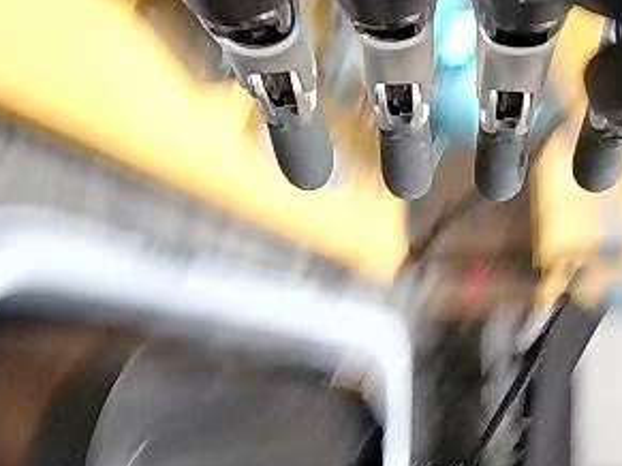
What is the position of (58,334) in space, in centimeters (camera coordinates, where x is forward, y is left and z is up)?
(30.5, 10.6, -4.5)

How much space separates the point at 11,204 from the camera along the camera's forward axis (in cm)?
86.9

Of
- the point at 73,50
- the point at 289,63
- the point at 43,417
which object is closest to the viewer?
the point at 289,63

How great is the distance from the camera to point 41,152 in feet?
2.96

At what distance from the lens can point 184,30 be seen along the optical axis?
2.430 ft

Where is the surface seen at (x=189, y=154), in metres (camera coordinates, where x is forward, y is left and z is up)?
(0.779, 0.130, 0.085)

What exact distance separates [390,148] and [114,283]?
0.20 meters

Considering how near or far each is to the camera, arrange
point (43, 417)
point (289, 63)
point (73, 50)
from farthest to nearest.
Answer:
point (73, 50)
point (43, 417)
point (289, 63)

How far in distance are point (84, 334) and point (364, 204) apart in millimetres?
849

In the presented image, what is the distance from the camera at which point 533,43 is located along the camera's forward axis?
5.23 inches

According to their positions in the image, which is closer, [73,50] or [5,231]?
[5,231]

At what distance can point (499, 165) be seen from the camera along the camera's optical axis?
17.1 centimetres

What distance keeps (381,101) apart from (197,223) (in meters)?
1.00

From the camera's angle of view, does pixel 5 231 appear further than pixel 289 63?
Yes

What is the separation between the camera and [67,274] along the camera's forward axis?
0.31 m

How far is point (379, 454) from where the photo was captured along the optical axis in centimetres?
48.2

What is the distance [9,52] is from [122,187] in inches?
15.96

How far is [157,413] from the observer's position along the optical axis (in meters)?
0.28

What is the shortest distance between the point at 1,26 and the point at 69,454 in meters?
0.47

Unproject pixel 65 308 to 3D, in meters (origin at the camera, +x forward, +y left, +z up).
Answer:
(0.317, 0.107, -0.036)

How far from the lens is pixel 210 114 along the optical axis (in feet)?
2.66

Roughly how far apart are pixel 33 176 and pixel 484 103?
0.82 metres
